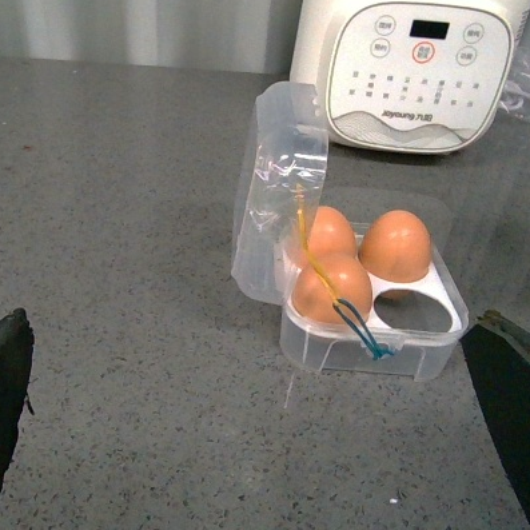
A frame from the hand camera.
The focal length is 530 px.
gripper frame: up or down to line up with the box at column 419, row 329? Down
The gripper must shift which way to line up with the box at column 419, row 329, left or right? Right
